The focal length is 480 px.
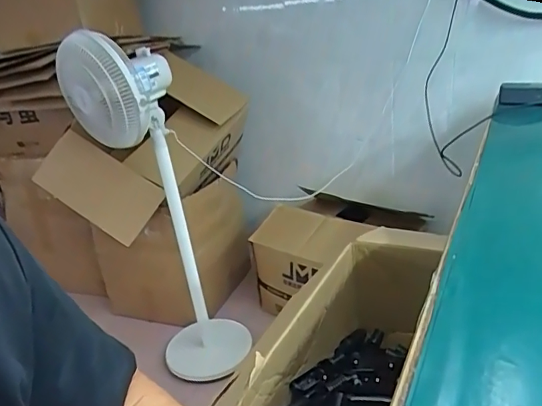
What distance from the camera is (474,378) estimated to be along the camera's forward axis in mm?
442

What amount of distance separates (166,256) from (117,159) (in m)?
0.38

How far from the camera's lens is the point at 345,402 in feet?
2.54

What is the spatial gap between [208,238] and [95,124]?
0.84 m

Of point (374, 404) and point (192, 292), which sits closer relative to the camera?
point (374, 404)

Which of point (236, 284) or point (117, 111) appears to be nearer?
point (117, 111)

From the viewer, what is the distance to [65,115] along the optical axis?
1.83 metres

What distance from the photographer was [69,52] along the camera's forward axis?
1.14m

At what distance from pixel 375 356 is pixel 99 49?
0.89 meters

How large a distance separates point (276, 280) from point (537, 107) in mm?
974

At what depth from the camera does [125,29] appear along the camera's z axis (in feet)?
5.78

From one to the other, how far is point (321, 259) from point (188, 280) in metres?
0.48

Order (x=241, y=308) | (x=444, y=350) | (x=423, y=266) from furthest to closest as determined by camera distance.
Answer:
(x=241, y=308) → (x=423, y=266) → (x=444, y=350)

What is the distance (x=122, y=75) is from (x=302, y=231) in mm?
887

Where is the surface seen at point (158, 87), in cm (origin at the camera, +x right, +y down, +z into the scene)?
(-30.2, -30.9, 128.5)

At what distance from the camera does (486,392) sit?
423 mm

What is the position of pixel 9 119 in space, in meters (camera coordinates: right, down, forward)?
(-1.044, -0.334, 1.918)

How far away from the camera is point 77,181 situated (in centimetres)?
160.4

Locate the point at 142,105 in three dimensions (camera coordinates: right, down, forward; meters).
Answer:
(-0.306, -0.233, 1.147)

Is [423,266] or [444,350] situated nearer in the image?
[444,350]

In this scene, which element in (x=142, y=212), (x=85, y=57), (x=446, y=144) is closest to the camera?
(x=85, y=57)

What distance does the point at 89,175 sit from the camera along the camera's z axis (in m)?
1.57

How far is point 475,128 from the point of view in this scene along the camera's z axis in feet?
4.27
